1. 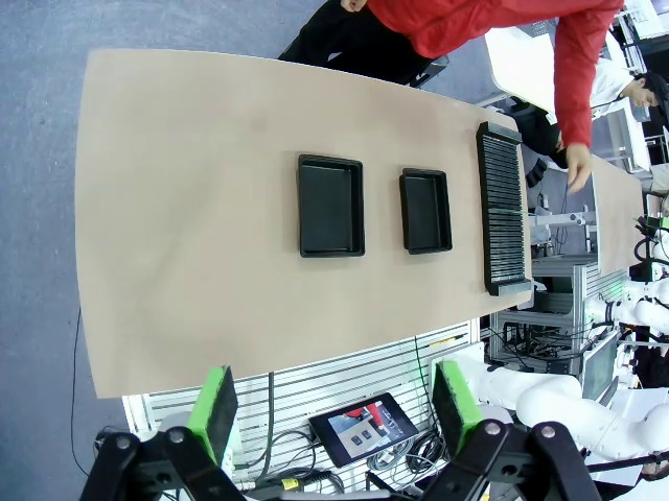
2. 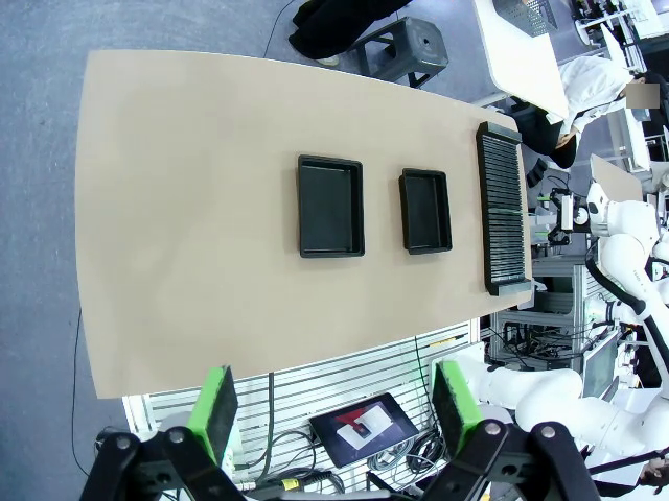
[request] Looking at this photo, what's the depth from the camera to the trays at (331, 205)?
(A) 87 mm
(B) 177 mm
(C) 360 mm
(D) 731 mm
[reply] (D)
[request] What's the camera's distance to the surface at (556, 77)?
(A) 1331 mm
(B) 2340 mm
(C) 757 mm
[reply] (A)
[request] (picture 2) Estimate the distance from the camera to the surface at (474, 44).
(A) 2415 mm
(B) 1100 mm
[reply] (A)
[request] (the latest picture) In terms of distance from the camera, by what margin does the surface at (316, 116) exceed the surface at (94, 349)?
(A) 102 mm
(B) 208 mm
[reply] (B)
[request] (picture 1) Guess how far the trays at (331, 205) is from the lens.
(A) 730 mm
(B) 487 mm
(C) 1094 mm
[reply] (A)
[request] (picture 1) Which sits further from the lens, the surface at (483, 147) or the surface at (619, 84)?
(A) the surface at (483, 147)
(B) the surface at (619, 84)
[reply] (B)
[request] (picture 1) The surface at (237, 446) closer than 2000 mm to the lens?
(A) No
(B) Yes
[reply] (B)
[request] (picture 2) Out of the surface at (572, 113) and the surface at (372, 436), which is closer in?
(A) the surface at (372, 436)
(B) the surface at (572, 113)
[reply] (A)
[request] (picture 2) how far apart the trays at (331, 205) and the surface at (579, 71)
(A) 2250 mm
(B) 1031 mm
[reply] (A)
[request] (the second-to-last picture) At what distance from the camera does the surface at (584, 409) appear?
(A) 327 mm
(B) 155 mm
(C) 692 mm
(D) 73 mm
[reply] (C)
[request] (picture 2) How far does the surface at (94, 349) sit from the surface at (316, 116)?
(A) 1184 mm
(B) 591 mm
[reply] (B)
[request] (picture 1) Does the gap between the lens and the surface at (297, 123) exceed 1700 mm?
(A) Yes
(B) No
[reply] (B)
